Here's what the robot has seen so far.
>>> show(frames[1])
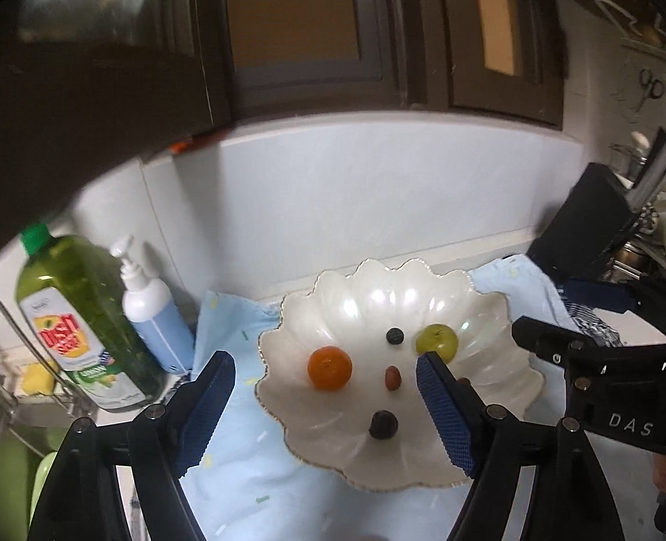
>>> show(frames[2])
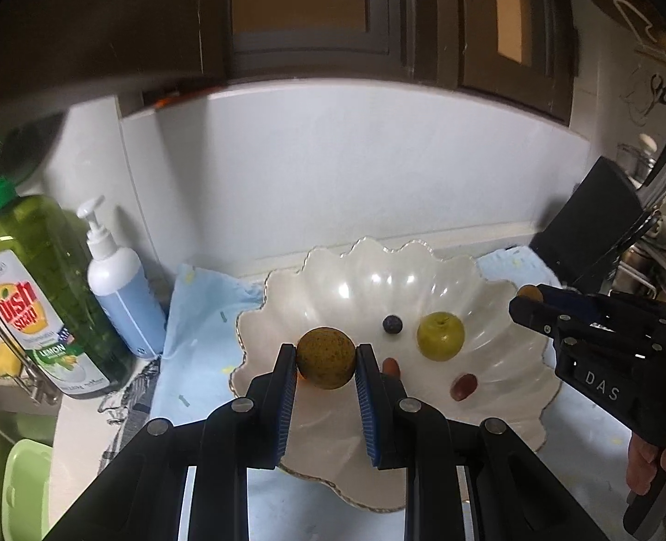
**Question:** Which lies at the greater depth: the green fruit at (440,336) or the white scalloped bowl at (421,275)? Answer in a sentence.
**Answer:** Between the white scalloped bowl at (421,275) and the green fruit at (440,336), the one that lies farther from the camera is the white scalloped bowl.

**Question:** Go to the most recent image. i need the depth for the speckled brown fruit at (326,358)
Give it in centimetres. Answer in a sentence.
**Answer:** From the lens, the speckled brown fruit at (326,358) is about 10.7 cm away.

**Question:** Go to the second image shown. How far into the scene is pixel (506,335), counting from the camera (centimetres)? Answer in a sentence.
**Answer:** Looking through the camera, pixel (506,335) is about 24.8 cm away.

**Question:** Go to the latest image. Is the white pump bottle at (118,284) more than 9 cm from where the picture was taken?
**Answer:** Yes

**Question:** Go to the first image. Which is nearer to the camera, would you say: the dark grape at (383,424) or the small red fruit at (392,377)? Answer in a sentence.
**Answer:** When the dark grape at (383,424) and the small red fruit at (392,377) are compared by distance to the camera, the closer is the dark grape.

